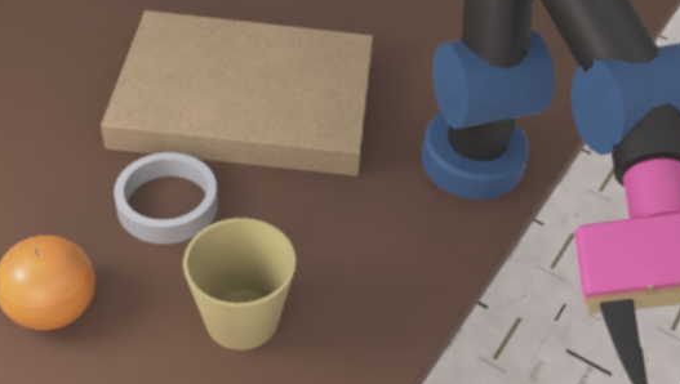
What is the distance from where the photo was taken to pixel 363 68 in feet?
3.185

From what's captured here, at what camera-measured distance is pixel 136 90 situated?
92.7cm

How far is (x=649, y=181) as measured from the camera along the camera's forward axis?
688mm

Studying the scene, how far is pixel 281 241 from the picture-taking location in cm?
75.1

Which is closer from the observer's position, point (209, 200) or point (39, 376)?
point (39, 376)

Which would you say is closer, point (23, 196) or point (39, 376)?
point (39, 376)

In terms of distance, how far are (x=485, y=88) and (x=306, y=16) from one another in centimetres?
34.0

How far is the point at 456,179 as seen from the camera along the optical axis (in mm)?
883

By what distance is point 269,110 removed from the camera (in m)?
0.920

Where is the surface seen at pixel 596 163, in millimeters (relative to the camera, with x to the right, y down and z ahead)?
(629, -71, 2230)

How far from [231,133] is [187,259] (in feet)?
0.655

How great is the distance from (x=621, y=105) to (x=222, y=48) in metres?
0.447

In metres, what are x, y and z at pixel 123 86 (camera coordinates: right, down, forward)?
(-0.217, -0.105, 0.930)

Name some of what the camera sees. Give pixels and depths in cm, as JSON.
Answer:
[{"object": "cup", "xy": [240, 276], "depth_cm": 79.7}, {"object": "box", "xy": [241, 93], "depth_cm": 93.4}]

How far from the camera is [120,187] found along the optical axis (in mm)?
852

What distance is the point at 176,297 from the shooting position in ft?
2.636

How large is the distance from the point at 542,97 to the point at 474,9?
106 millimetres
